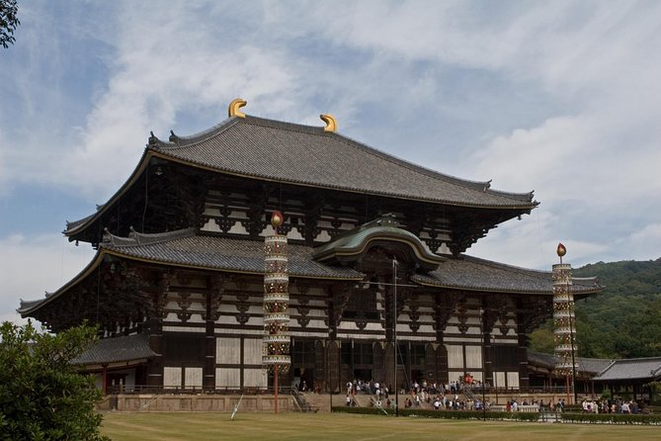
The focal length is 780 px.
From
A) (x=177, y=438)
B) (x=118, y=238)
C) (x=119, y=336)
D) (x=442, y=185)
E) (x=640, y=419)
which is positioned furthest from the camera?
(x=442, y=185)

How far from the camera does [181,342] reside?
4278cm

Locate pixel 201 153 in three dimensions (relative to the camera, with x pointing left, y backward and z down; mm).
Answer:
(7952, -47969, -4097)

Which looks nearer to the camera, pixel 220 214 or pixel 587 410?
pixel 587 410

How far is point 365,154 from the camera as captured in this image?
60719 millimetres

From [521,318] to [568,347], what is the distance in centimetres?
623

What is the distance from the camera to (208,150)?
4931 centimetres

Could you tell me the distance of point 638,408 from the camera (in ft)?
164

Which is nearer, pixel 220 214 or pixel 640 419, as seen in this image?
pixel 640 419

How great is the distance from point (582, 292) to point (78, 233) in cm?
3819

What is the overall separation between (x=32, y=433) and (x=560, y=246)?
133 ft

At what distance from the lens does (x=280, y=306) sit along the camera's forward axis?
4034cm

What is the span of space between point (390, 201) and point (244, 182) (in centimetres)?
1065

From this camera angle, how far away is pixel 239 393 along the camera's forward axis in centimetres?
4300

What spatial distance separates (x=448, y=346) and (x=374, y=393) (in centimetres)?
763

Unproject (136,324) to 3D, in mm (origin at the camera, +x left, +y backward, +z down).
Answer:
(11309, -45594, 6087)

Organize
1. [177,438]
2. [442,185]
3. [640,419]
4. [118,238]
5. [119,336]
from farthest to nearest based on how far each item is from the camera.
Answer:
[442,185] → [119,336] → [118,238] → [640,419] → [177,438]

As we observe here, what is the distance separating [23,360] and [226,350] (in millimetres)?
32547

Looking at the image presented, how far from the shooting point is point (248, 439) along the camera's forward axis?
23156mm

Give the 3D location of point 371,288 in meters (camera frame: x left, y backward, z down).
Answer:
(-2.57, -49.53, 4.29)

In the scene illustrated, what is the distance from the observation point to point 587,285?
179 feet

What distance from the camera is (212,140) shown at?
52094mm

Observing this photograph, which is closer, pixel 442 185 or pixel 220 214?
pixel 220 214
